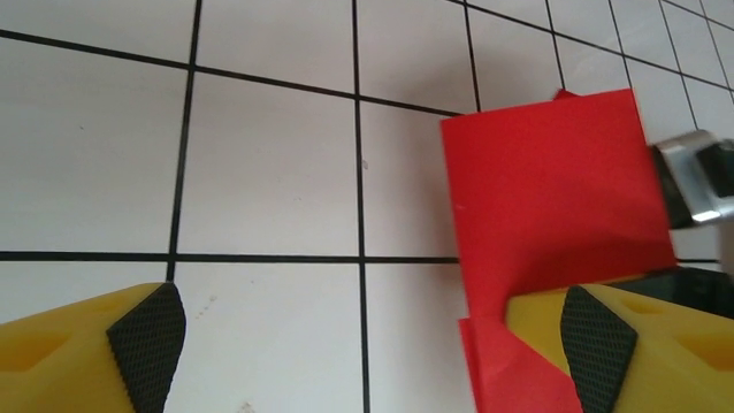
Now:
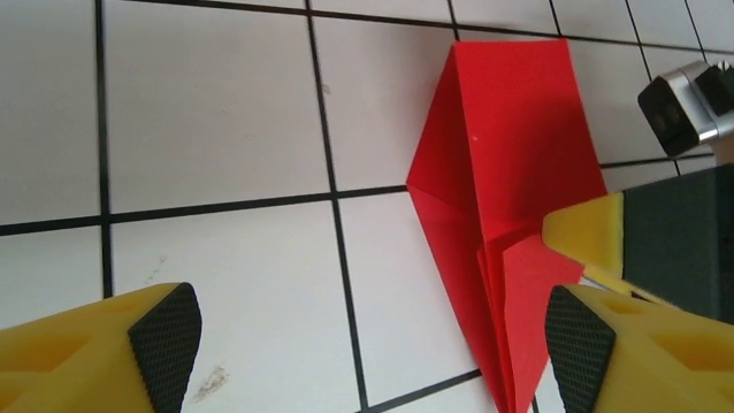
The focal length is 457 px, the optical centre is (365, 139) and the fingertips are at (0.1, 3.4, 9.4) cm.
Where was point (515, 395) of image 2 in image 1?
out of view
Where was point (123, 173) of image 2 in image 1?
[193, 218]
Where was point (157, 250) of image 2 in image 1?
[209, 290]
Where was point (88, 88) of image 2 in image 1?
[174, 143]
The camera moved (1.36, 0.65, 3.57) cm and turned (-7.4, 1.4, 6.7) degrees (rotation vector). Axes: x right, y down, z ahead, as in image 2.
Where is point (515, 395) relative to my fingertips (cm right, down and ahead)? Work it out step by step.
In image 1: out of view, so can't triangulate
Depth ≈ 22.1 cm
Right of the camera = (x - centre x) * depth / focal length = (515 - 365) * 22.1 / 457 = 7.3 cm
Down from the camera = (y - centre y) * depth / focal length = (395 - 139) * 22.1 / 457 = 12.4 cm
From the fingertips = (right, down, depth) - fingertips = (7.3, 12.4, 22.1) - (0.1, 3.4, 9.4) = (7.2, 9.0, 12.7) cm
Between the fingers? no
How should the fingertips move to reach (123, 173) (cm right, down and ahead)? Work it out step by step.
In image 1: (193, 218)
Lens distortion: small
With the camera's turn undone = (193, 218) rotated by (7.4, -1.4, -6.7) degrees = (190, 179)
Disparity in x = 190 - 123 = 67 px
Pixels from centre = 190 - 365 = -175 px
Depth = (focal length * move right - pixels from centre * move ahead) / disparity = (457 * 1.36 - (-175) * 3.57) / 67 = (621.52 - (-624.75)) / 67 = 1246.27 / 67 = 18.6 cm
Right of the camera = (x - centre x) * depth / focal length = (123 - 365) * 18.6 / 457 = -9.8 cm
Down from the camera = (y - centre y) * depth / focal length = (173 - 139) * 18.6 / 457 = 1.4 cm
From the fingertips = (right, down, depth) - fingertips = (-9.8, 1.4, 18.6) - (0.1, 3.4, 9.4) = (-9.9, -2.0, 9.2) cm
Between the fingers? no
